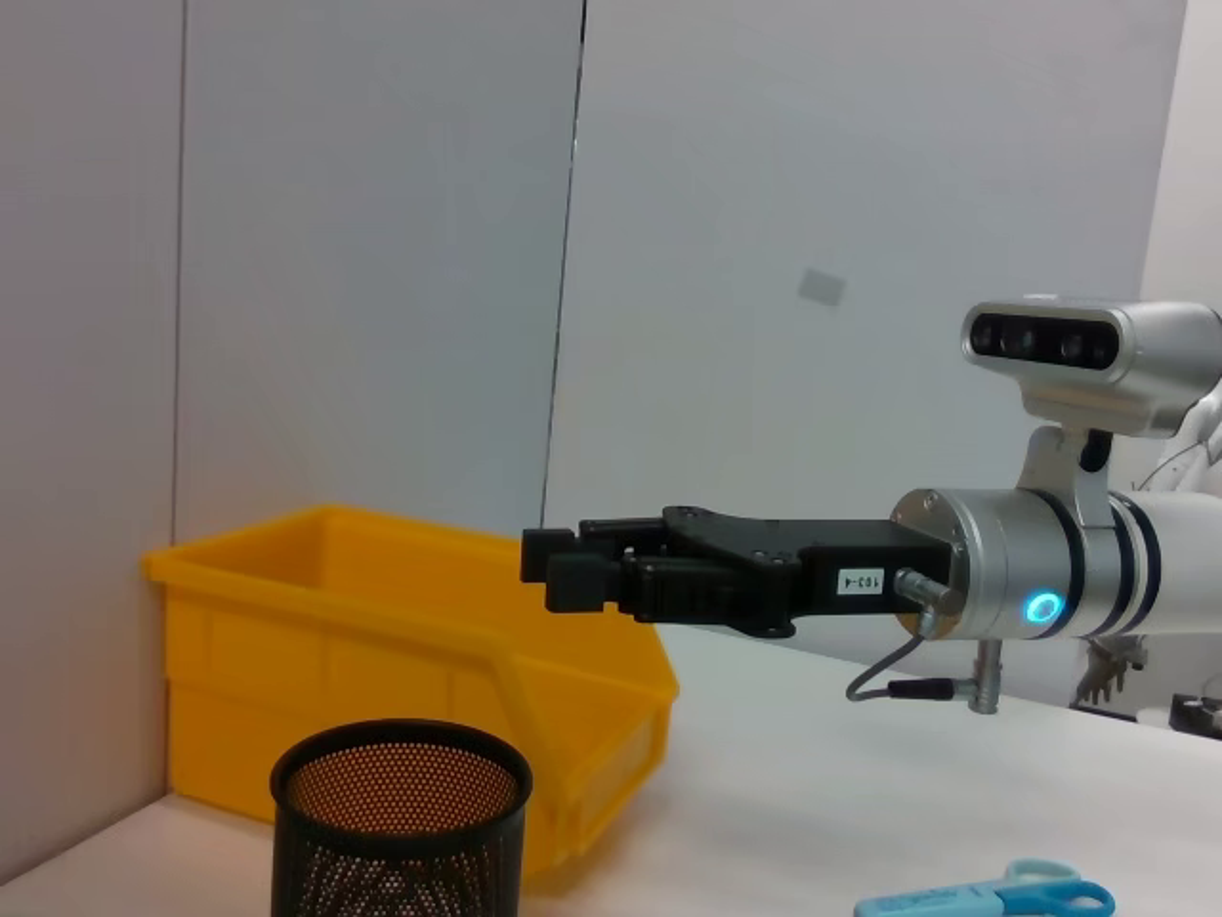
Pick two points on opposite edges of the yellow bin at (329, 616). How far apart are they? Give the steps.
True size ≈ 23.7 cm
Edges: (167, 636), (665, 734)
Apparent size = √((665 − 167)² + (734 − 636)²) = 508 px
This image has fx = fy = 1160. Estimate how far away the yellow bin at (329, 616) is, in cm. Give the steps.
Distance = focal length × true size ÷ apparent size = 1160 × 23.7 ÷ 508 = 54.1 cm
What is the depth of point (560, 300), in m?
0.886
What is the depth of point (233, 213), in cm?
54.5
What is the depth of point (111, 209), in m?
0.479
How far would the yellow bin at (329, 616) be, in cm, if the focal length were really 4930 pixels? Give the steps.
Distance = focal length × true size ÷ apparent size = 4930 × 23.7 ÷ 508 = 230.0 cm
